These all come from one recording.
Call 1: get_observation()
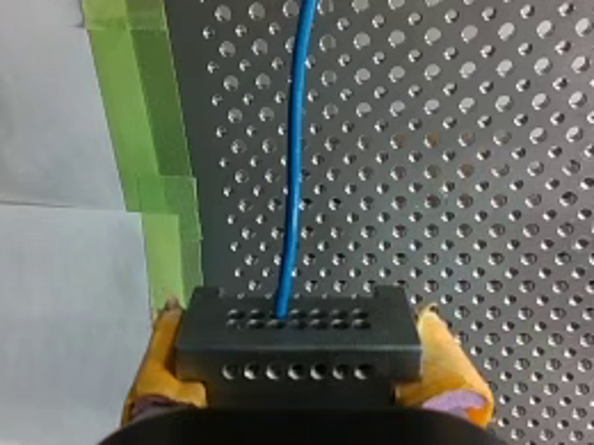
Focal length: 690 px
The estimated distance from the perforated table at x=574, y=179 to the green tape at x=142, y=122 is 267mm.
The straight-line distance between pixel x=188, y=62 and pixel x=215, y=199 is 89mm.
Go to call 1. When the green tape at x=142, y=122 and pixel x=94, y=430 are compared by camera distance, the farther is pixel x=94, y=430.
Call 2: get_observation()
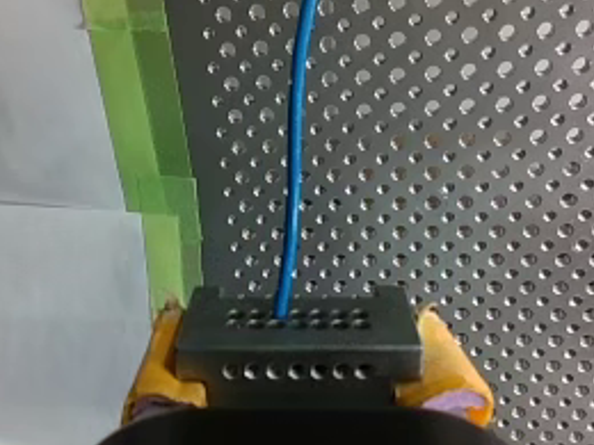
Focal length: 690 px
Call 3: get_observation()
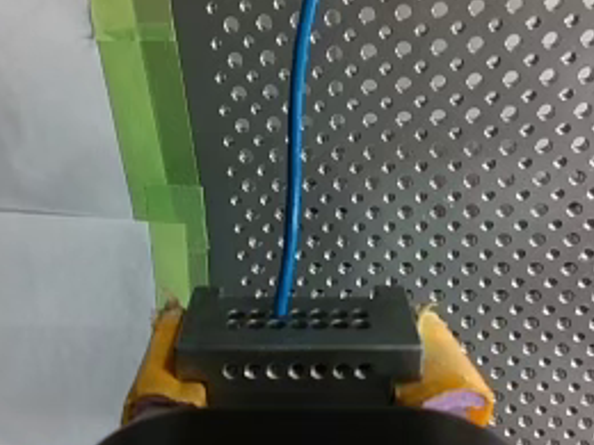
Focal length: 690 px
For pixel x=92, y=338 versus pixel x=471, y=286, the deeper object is pixel x=92, y=338.
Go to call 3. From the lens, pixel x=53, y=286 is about 508mm away.
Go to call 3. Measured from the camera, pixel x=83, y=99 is 441mm away.
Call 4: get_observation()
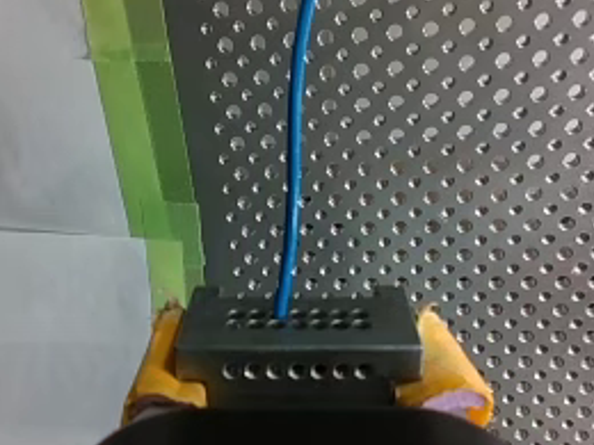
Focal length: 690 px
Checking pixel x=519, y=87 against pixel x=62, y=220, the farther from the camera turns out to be pixel x=62, y=220.
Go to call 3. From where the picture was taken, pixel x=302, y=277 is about 467mm away.
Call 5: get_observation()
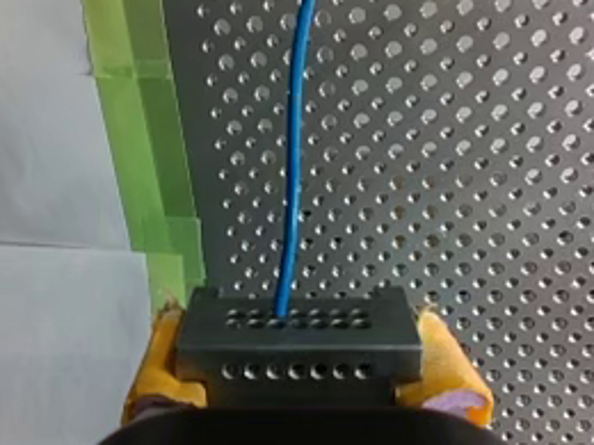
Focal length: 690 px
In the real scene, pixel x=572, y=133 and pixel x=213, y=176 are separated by 219mm, point to point.
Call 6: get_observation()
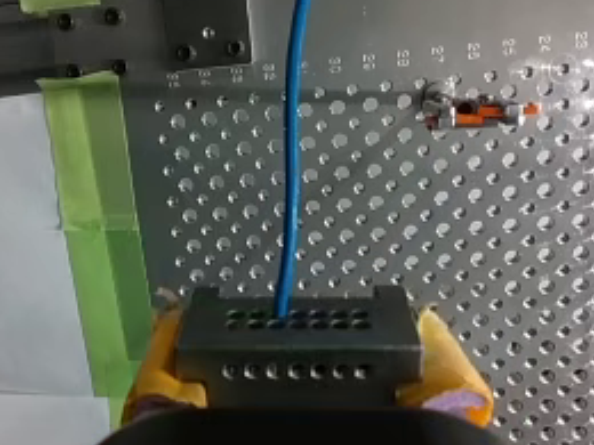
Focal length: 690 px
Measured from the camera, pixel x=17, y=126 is 440mm away.
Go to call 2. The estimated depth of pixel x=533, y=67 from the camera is 393mm.
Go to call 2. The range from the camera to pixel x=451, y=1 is 385mm.
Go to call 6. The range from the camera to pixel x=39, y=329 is 468mm.
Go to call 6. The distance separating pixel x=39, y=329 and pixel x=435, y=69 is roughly 311mm.
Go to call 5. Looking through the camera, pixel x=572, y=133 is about 404mm away.
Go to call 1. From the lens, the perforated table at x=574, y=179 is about 415mm away.
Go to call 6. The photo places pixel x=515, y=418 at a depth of 449mm.
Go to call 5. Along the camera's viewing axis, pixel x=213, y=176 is 446mm out.
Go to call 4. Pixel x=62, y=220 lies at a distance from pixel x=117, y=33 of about 137mm.
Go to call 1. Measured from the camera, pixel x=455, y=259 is 447mm away.
